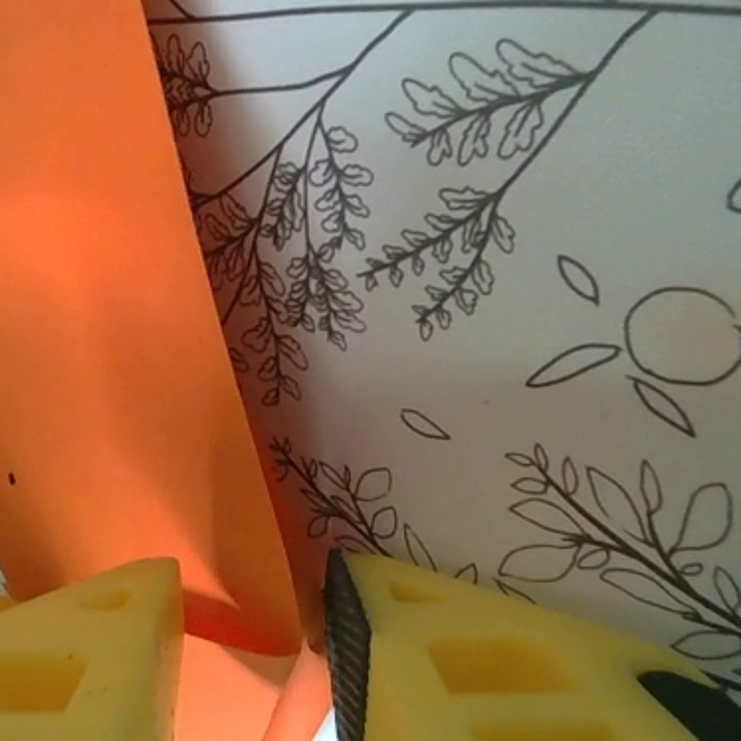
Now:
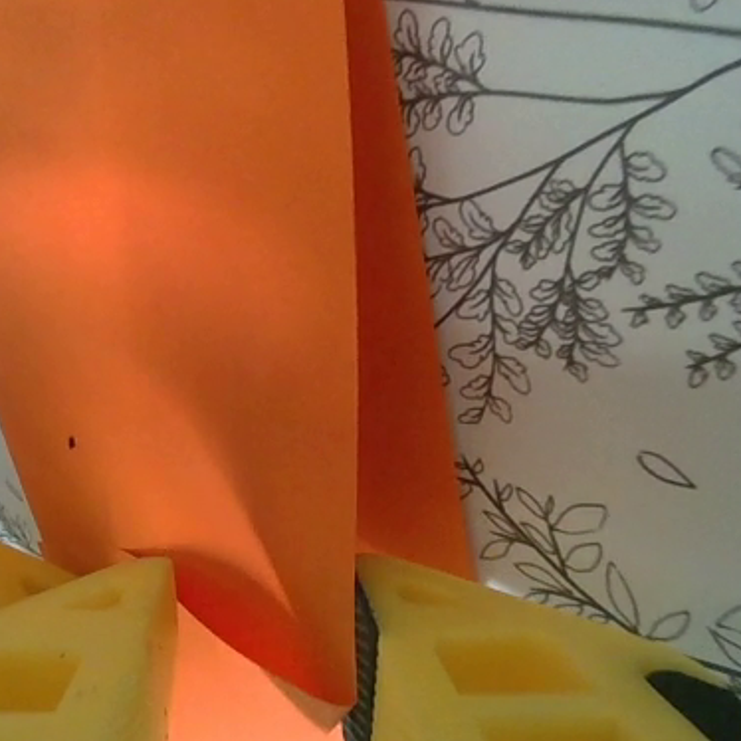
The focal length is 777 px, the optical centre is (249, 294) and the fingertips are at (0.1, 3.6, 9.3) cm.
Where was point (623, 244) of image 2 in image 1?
[342, 214]
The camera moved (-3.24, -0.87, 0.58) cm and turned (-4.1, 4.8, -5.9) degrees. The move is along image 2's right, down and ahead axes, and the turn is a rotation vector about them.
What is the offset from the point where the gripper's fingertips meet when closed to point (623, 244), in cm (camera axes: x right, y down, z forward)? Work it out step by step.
In image 1: (342, 214)
Lens distortion: small
Corrected for the turn = (342, 214) rotated by (4.1, -4.8, 5.9) degrees = (288, 165)
Disparity in x = 288 - 623 = -335 px
Pixels from centre = 288 - 249 = 39 px
Depth = (focal length * move right - pixels from centre * move ahead) / disparity = (777 * (-3.24) - 39 * 0.58) / (-335) = (-2517.48 - 22.62) / (-335) = -2540.1 / (-335) = 7.6 cm
Right of the camera = (x - centre x) * depth / focal length = (623 - 249) * 7.6 / 777 = 3.7 cm
Down from the camera = (y - centre y) * depth / focal length = (244 - 294) * 7.6 / 777 = -0.5 cm
From the fingertips = (right, down, depth) - fingertips = (3.7, -0.5, 7.6) - (0.1, 3.6, 9.3) = (3.6, -4.1, -1.7) cm
Between the fingers? no
